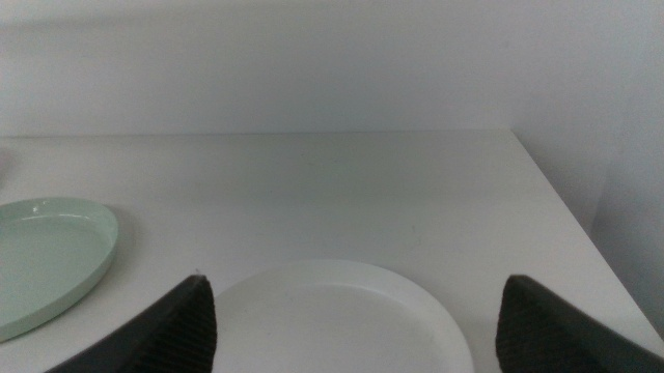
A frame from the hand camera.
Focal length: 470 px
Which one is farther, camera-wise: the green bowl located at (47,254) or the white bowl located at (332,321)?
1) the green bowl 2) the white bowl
1) the green bowl
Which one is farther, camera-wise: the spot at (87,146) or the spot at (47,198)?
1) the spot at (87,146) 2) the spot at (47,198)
1) the spot at (87,146)
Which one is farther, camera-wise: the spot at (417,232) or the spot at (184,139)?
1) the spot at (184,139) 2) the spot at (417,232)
1) the spot at (184,139)
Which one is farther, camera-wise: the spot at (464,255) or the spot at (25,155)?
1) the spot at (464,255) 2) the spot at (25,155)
2) the spot at (25,155)
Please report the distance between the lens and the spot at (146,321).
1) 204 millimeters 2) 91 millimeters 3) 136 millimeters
2) 91 millimeters
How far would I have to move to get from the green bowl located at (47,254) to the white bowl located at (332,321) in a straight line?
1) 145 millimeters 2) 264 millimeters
2) 264 millimeters
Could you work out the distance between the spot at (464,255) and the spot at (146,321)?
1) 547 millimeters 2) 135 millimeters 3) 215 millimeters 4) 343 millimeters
4) 343 millimeters
